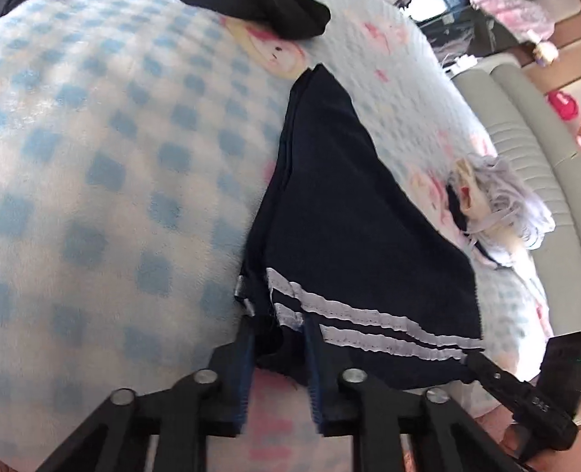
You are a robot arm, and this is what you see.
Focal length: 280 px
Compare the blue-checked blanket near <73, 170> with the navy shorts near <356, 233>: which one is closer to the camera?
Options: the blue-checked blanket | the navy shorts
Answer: the blue-checked blanket
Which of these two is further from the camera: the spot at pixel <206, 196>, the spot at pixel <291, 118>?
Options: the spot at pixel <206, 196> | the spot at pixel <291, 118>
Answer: the spot at pixel <291, 118>
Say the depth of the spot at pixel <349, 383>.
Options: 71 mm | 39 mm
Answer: 71 mm
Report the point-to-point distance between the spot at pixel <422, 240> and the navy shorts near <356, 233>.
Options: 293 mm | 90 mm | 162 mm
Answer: 90 mm
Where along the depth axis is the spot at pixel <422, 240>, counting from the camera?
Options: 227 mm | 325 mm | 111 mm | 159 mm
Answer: 227 mm
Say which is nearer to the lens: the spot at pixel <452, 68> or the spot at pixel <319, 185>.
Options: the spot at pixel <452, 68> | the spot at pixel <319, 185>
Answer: the spot at pixel <319, 185>
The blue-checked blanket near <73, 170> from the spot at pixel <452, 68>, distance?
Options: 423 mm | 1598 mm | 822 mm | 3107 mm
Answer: 1598 mm
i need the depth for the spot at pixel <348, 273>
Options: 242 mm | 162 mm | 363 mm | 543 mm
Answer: 162 mm
